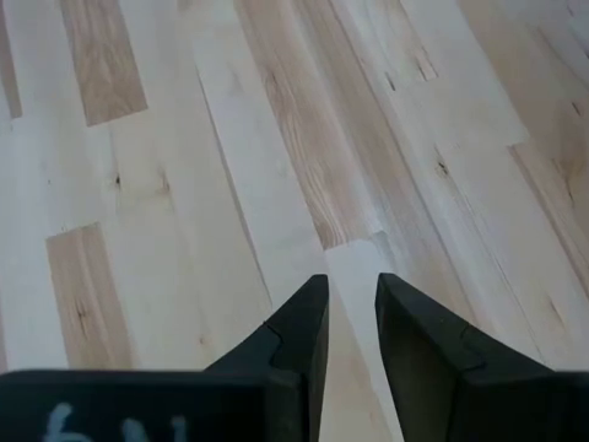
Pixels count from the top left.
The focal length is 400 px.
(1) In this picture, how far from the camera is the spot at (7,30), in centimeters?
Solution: Approx. 33.3 cm
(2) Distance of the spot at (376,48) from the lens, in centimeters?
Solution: Approx. 31.3 cm
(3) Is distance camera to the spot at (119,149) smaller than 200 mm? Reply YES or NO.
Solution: NO
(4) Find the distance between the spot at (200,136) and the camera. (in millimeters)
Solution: Approx. 298 mm
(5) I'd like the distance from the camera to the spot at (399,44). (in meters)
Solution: Approx. 0.313 m
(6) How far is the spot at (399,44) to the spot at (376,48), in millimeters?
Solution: Approx. 19 mm
